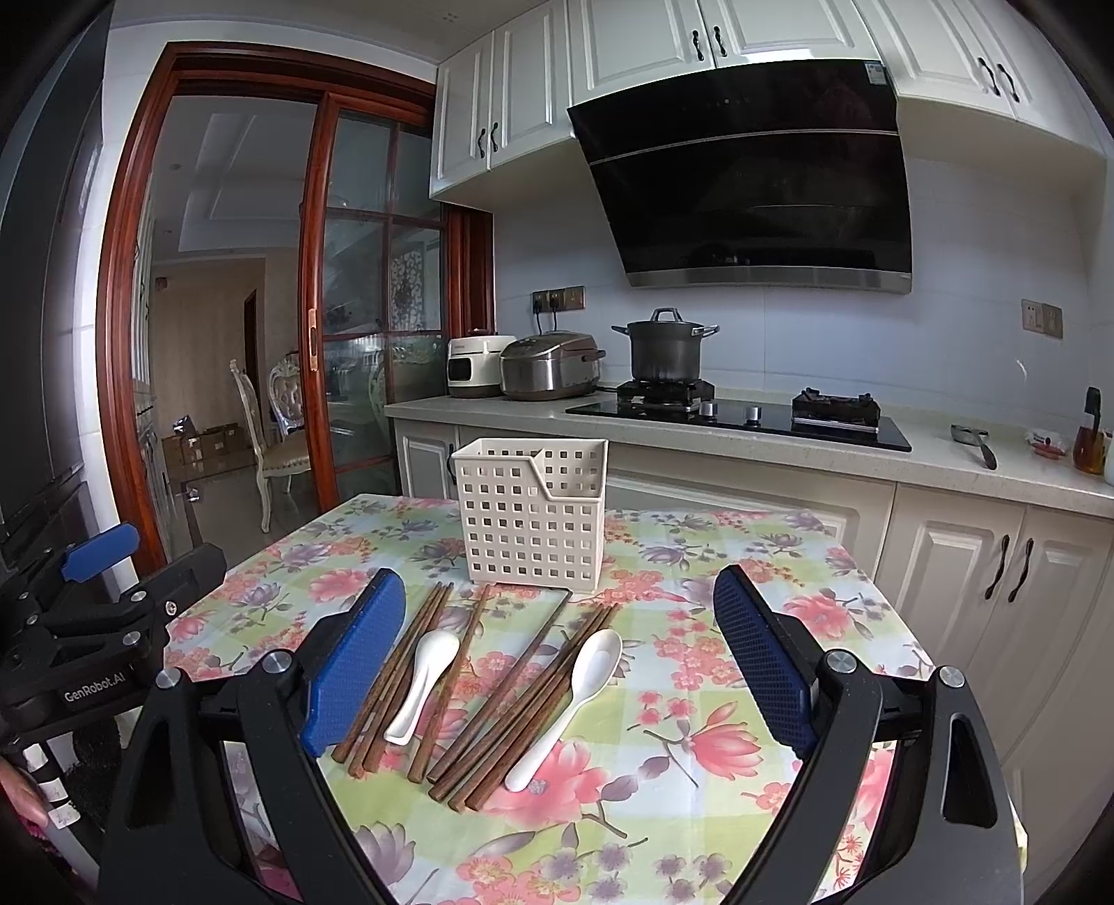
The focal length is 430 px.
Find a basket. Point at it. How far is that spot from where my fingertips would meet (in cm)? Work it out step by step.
Where the fingertips would meet: at (562, 579), depth ≈ 12.9 cm
Basket: at (531, 498), depth ≈ 41.6 cm
Ahead = object depth - fingertip depth = 41.6 - 12.9 = 28.7 cm
Right of the fingertips ≈ -2.8 cm
Down from the fingertips ≈ 0.0 cm
Straight-line distance = √(ahead² + right² + down²) = √(28.7² + (-2.8)² + 0.0²) = 28.8 cm
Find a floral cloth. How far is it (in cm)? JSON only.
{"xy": [667, 780], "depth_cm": 20.8}
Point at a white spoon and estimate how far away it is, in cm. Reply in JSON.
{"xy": [597, 661], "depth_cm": 31.4}
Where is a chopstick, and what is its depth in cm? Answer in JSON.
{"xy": [508, 680], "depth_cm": 30.5}
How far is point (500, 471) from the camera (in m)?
0.417
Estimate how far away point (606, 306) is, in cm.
150.1
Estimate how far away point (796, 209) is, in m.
0.859
